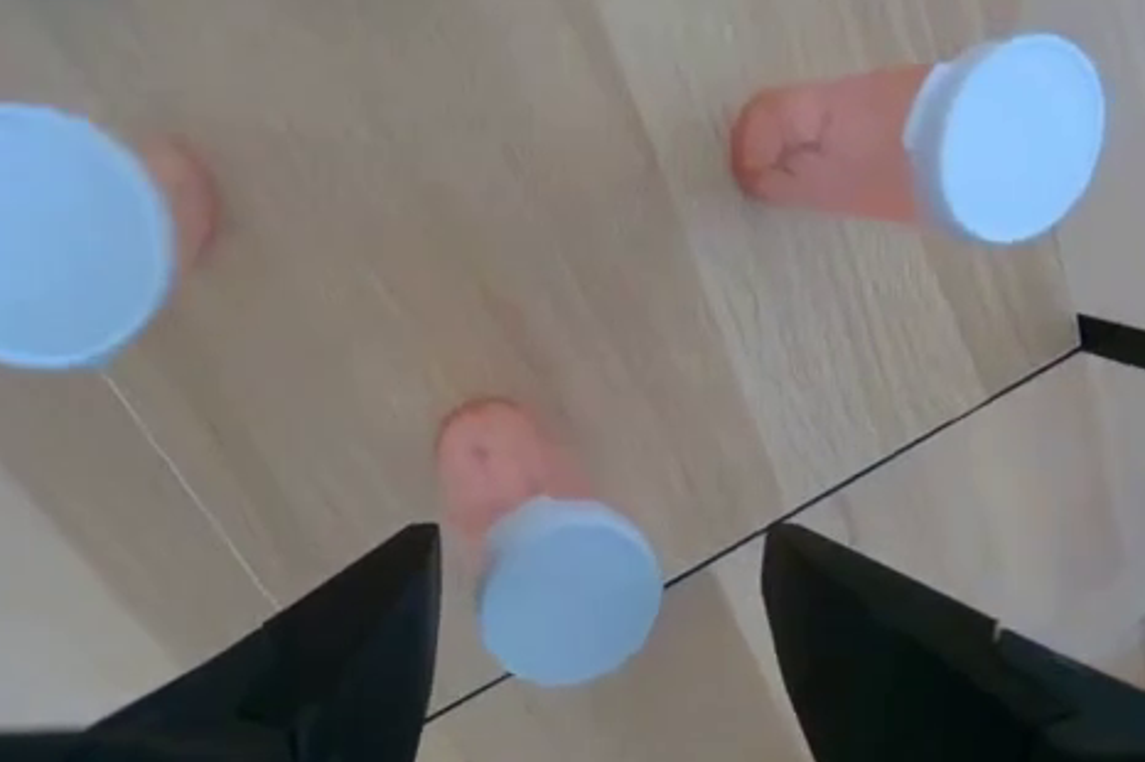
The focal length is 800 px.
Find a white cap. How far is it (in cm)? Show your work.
Location: (25, 227)
Opposite edges: (24, 106), (24, 367)
Span in the image = 367 - 106 = 261 px
True span ~ 2.5 cm
Distance from the camera = focal length * true span / span in the image = 800 * 2.5 / 261 = 7.7 cm
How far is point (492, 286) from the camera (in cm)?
15.5
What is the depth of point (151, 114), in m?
0.13
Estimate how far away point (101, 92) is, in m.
0.13
